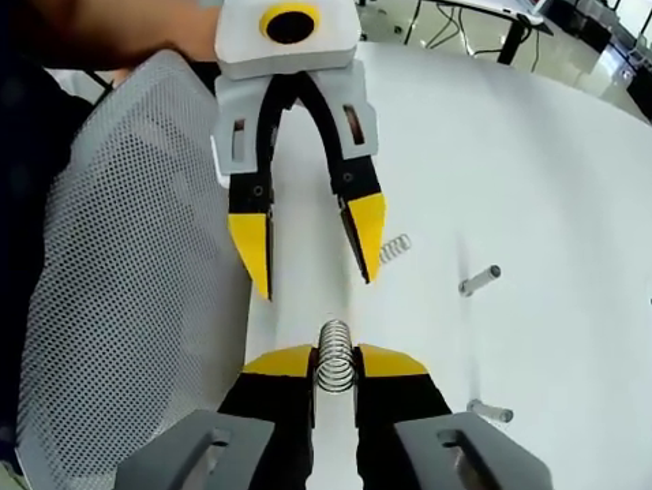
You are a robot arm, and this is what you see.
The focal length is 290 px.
Compared to point (90, 225), how much farther from the lens is point (302, 320)?
Answer: 9.8 centimetres
Compared to point (435, 246), how much farther from the lens is point (435, 17)?
Answer: 165.0 centimetres
Compared to point (415, 285), how much farther from the lens is point (520, 178)?
Answer: 4.8 centimetres
Point (415, 285) and point (520, 178): distance?
Answer: 21.2 centimetres
What's the depth to point (565, 225)?
Answer: 27.7 centimetres
Estimate the true distance between point (435, 17) and point (90, 225).
Answer: 297.9 centimetres
